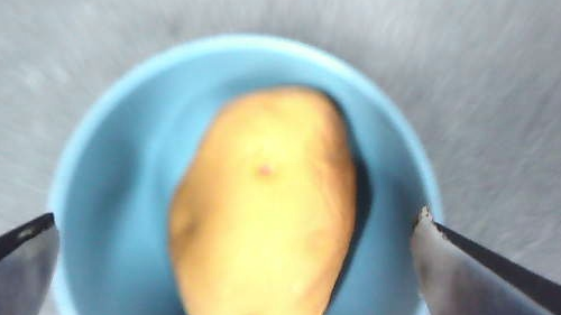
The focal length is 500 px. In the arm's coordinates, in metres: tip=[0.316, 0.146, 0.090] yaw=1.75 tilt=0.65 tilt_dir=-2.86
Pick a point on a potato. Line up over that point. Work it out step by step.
Potato: at (263, 216)
Spot straight below the gripper: (241, 233)
Offset right in the image: about 0.006 m
Offset up in the image: about 0.005 m
Image right, in the arm's axes = (cos(yaw), sin(yaw)) = (cos(1.75), sin(1.75)) = (-0.178, 0.984)
Image up, in the arm's axes = (-sin(yaw), cos(yaw)) = (-0.984, -0.178)
Move = offset right * image right + offset up * image up = 0.006 * (-0.178, 0.984) + 0.005 * (-0.984, -0.178) = (-0.006, 0.005) m
Goal = tip + move = (0.316, 0.146) + (-0.006, 0.005) = (0.310, 0.151) m
Length of the move = sqrt((-0.006)^2 + 0.005^2) = 0.008 m
Lined up already (within 0.02 m)? 0.008 < 0.02, so yes
